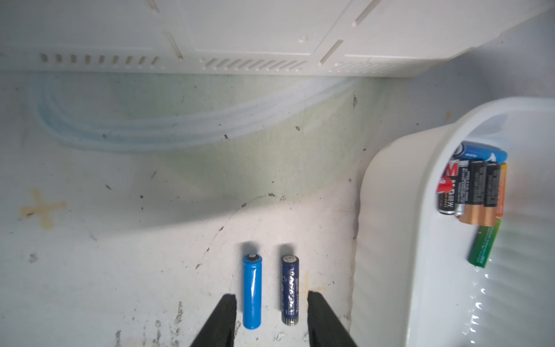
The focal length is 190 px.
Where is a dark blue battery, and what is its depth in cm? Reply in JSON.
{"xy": [290, 260], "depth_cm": 14.1}
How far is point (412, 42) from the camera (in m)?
0.10
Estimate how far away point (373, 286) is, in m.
0.13
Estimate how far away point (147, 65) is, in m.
0.11
